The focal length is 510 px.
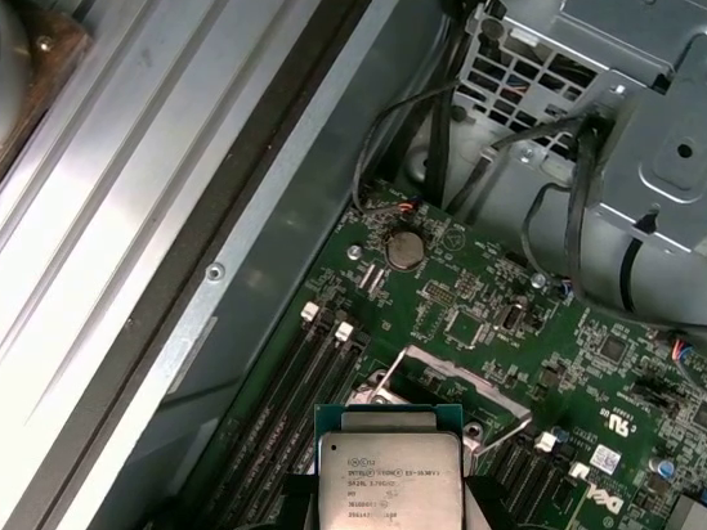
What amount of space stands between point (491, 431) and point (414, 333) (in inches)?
2.58

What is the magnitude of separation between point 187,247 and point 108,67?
24.6 centimetres

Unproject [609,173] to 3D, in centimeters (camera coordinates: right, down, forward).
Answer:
(10.0, -3.6, 19.9)

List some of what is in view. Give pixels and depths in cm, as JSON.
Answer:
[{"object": "cpu", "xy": [389, 502], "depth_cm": 14.0}, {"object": "case wall", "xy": [170, 219], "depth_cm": 30.3}]

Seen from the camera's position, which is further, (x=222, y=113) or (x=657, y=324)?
(x=222, y=113)

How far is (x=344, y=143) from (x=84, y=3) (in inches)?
9.13

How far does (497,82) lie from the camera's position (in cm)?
25.9

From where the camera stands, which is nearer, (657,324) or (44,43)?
(657,324)

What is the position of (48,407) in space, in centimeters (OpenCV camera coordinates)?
(-17.7, 8.3, 29.0)

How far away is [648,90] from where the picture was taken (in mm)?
203

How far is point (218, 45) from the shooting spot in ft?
1.039

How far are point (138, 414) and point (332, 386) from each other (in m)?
0.152

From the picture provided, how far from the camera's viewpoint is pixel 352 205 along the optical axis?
28.4cm

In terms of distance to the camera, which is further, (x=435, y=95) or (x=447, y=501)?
(x=435, y=95)

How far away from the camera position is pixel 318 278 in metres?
0.282

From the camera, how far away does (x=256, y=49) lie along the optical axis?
0.315 metres

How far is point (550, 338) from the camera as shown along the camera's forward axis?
0.272m

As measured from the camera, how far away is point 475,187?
300 mm
